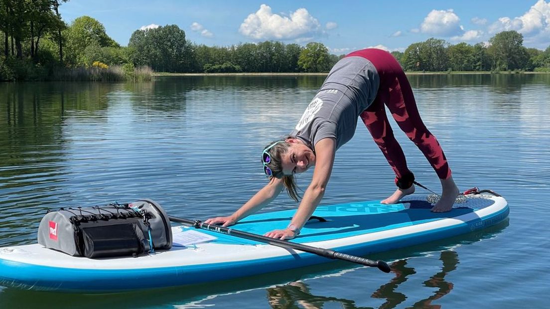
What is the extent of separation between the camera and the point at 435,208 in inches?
267

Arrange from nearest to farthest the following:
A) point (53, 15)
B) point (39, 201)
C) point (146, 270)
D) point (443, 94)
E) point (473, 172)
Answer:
1. point (146, 270)
2. point (39, 201)
3. point (473, 172)
4. point (443, 94)
5. point (53, 15)

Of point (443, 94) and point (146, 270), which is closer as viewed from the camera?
point (146, 270)

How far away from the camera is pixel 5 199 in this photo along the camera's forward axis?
7.80m

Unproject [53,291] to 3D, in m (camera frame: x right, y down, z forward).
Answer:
(-1.74, 1.08, 4.55)

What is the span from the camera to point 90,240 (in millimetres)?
4570

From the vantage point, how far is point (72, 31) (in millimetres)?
67812

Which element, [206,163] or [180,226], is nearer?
[180,226]

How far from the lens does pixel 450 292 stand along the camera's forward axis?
194 inches

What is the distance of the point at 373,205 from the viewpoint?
7020mm

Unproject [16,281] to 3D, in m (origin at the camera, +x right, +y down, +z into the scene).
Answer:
(-1.99, 0.98, 4.45)

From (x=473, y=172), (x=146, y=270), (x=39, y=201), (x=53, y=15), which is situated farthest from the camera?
(x=53, y=15)

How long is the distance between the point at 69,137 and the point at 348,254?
11310 millimetres

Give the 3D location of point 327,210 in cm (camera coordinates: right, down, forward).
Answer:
(61, 65, 676)

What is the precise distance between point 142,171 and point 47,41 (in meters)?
60.2

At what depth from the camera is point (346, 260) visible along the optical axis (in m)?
4.64

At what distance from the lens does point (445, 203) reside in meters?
6.79

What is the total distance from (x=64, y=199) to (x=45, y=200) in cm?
24

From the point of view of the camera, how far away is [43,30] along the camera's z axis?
188 feet

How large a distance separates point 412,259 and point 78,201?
4500 millimetres

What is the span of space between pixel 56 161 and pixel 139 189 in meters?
3.26

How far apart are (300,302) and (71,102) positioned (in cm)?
2423

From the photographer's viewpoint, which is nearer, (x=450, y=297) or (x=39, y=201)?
(x=450, y=297)
